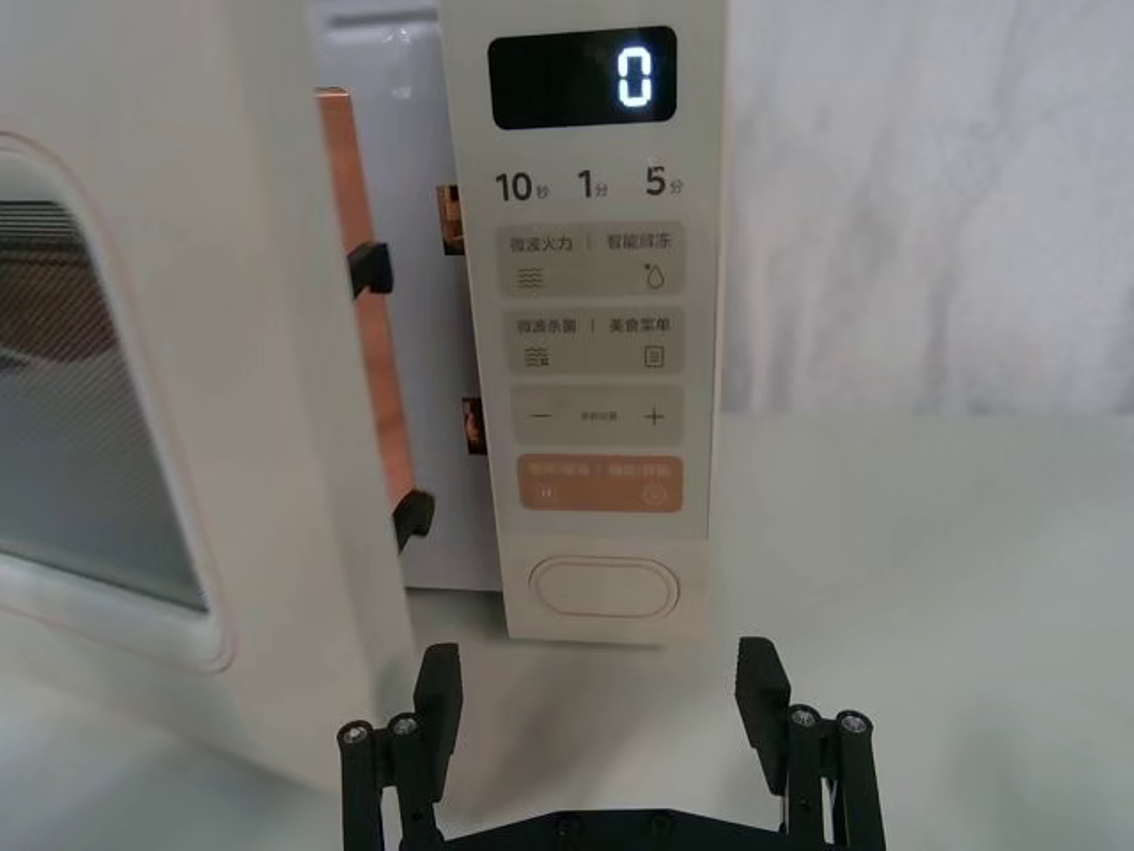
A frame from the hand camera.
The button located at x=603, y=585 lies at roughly 26.6 cm from the camera.
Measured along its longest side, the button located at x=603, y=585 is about 5.8 cm.
